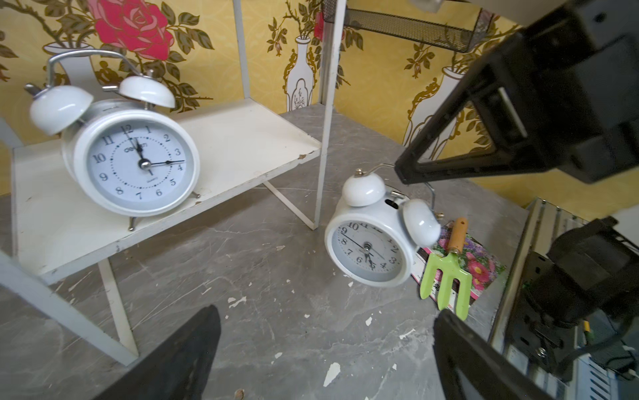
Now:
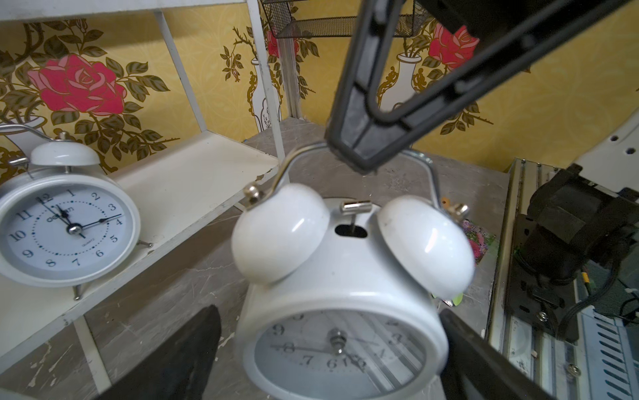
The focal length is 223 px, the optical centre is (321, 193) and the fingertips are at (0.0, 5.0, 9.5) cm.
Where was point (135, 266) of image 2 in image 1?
[183, 213]
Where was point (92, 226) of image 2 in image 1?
[158, 166]
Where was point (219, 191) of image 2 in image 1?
[263, 160]
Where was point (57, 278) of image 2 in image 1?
[123, 206]
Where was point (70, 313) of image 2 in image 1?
[123, 241]
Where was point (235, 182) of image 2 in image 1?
[279, 155]
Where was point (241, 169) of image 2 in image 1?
[284, 144]
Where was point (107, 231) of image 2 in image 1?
[169, 174]
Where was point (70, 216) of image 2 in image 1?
[143, 152]
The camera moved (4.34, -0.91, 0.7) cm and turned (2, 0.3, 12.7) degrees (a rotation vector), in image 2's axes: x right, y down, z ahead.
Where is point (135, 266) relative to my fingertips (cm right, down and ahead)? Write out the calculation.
Match in image 1: (183, 213)
Lens distortion: small
Corrected for the turn = (183, 213) rotated by (-2, -0.3, -12.7) degrees = (189, 251)
Shift in x = 189 - 135 = 54 px
Pixels from centre = 189 - 321 = -132 px
Depth = (focal length × move right - pixels from centre × move ahead) / shift = (223 × 4.34 - (-132) × 0.7) / 54 = (967.82 - (-92.4)) / 54 = 1060.22 / 54 = 19.6 cm
Right of the camera ≈ -16.4 cm
Down from the camera ≈ 6.0 cm
From the fingertips = (right, down, depth) - fingertips = (-16.4, 6.0, 19.6) - (0.0, 5.0, 9.5) = (-16.4, 1.0, 10.1) cm
Is that point where the fingertips would close? no
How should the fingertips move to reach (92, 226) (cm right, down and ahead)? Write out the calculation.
Match in image 1: (158, 166)
Lens distortion: small
Corrected for the turn = (158, 166) rotated by (-2, -0.3, -12.7) degrees = (155, 210)
Shift in x = 155 - 92 = 63 px
Pixels from centre = 155 - 321 = -166 px
Depth = (focal length × move right - pixels from centre × move ahead) / shift = (223 × 4.34 - (-166) × 0.7) / 63 = (967.82 - (-116.2)) / 63 = 1084.02 / 63 = 17.2 cm
Right of the camera = (x - centre x) × depth / focal length = (92 - 321) × 17.2 / 223 = -17.7 cm
Down from the camera = (y - centre y) × depth / focal length = (226 - 193) × 17.2 / 223 = 2.5 cm
From the fingertips = (right, down, depth) - fingertips = (-17.7, 2.5, 17.2) - (0.0, 5.0, 9.5) = (-17.7, -2.5, 7.7) cm
Is that point where the fingertips would close? no
